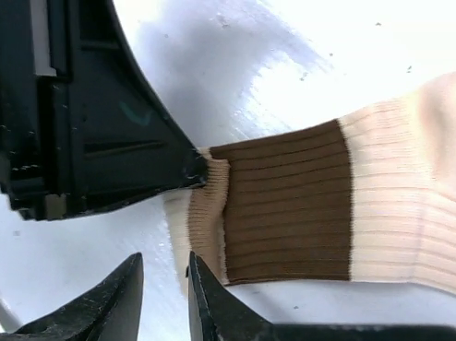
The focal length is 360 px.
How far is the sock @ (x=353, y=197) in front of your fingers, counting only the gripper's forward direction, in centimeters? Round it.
4 cm
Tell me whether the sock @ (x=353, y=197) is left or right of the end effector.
right
